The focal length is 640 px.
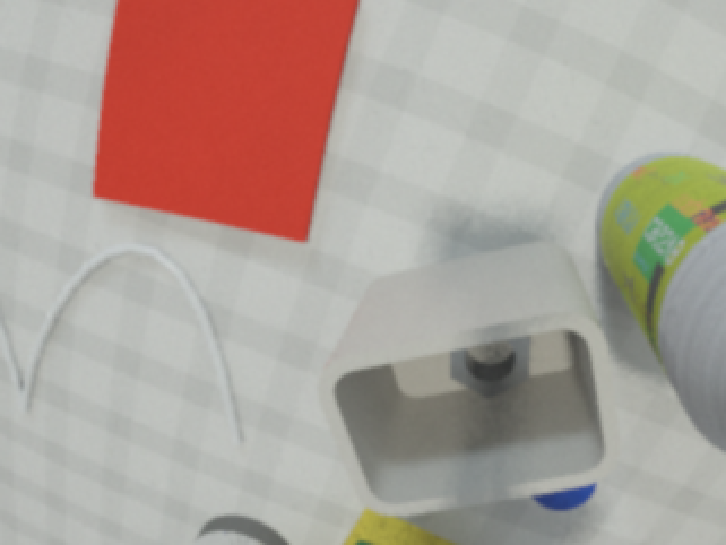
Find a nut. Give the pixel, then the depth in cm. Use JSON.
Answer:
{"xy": [491, 374], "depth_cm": 25.8}

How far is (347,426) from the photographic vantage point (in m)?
0.203

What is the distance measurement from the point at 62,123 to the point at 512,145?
0.203 metres

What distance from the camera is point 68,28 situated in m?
0.259

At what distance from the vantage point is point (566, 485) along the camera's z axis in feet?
0.632

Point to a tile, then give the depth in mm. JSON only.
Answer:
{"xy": [222, 96], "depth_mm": 250}

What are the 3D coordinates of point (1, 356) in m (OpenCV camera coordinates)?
(-0.208, 0.039, 0.323)

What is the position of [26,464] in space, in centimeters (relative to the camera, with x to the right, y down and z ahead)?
(-21.4, 10.9, 34.7)

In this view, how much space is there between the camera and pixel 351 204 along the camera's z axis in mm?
261

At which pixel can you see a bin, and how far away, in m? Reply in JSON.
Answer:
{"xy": [453, 428], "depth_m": 0.244}

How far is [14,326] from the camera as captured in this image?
0.315 metres

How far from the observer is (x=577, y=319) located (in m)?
0.175

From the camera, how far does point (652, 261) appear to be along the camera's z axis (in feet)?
0.517

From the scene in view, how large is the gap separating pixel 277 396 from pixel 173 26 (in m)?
0.173

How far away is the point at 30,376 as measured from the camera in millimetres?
317
